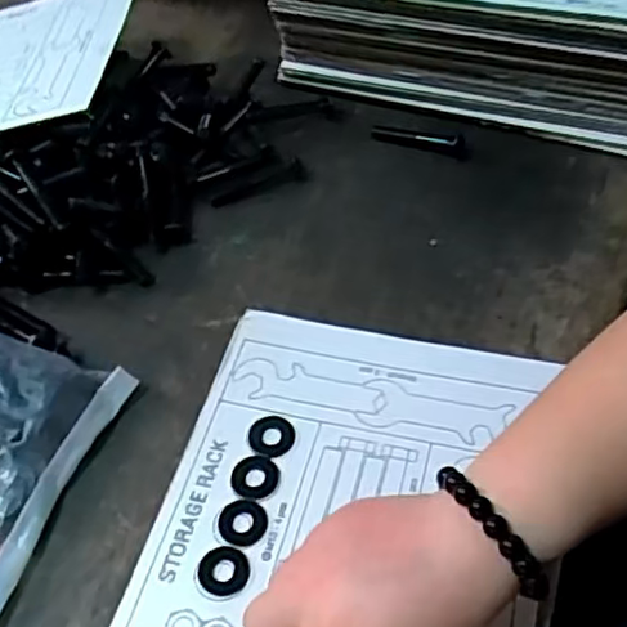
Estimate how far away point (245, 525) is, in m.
0.390
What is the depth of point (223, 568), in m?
0.377
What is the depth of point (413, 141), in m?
0.564
